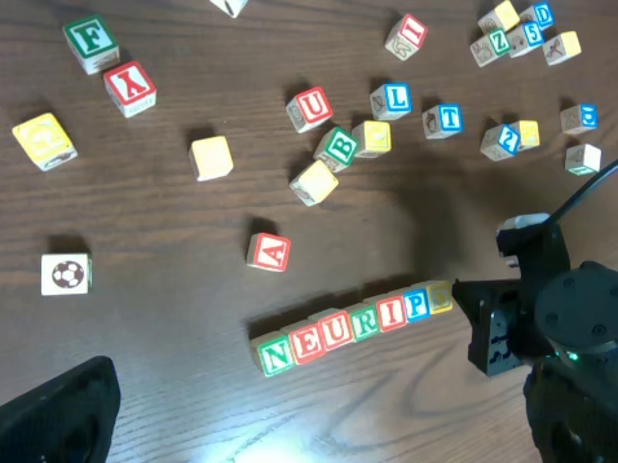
Which half of the photo, right or left, would you crop off to get rid of the yellow cube @ (x=44, y=140)? Format: JSON
=> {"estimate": "left"}
In a per-half count of items, which half's total, right or left, does the yellow cube @ (x=44, y=140) not add to? Format: JSON
=> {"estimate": "right"}
